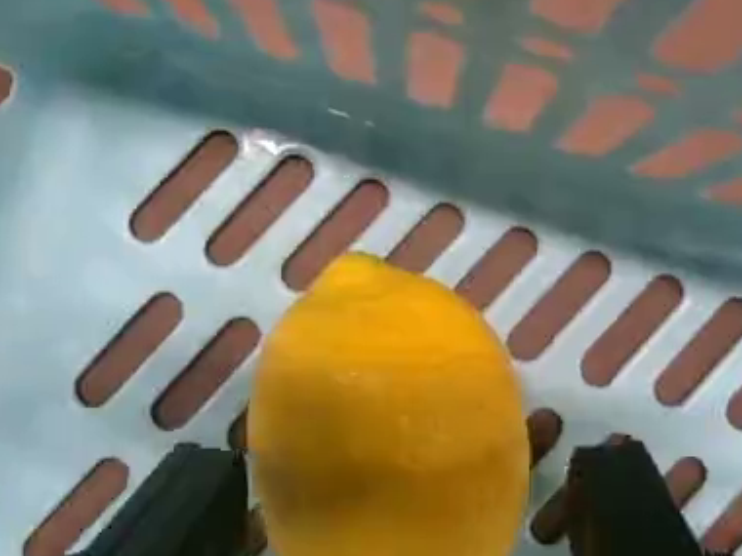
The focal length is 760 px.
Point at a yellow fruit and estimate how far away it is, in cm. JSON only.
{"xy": [387, 441], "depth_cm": 15.2}
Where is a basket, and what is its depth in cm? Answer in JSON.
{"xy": [674, 49], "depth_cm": 11.3}
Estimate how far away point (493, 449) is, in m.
0.161
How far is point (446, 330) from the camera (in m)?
0.165
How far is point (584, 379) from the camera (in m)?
0.214
